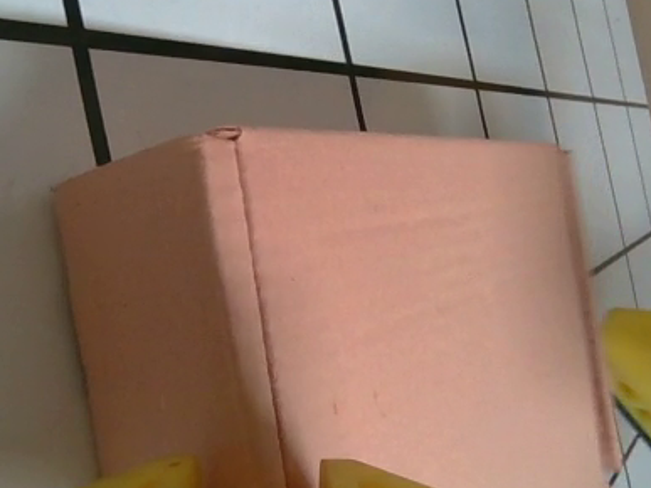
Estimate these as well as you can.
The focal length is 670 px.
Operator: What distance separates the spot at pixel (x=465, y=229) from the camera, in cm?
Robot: 14.3 cm
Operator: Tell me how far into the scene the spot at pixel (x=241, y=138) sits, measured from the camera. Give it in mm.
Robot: 92 mm
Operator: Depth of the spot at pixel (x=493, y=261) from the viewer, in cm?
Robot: 15.4 cm
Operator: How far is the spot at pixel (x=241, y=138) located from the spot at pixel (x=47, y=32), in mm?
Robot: 54 mm
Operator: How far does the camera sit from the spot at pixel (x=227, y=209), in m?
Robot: 0.088 m
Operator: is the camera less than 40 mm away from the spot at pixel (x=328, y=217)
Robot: No
